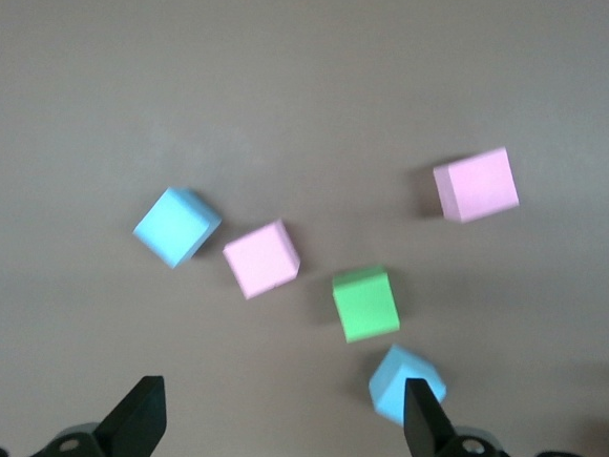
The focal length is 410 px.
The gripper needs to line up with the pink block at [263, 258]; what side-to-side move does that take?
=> Left: 41 millimeters.
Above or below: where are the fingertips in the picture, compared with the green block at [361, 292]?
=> Below.
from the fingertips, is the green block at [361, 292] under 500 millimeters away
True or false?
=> True.
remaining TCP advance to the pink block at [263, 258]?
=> Around 277 millimeters.
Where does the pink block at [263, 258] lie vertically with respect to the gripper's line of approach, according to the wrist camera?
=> Up: 25 millimeters.
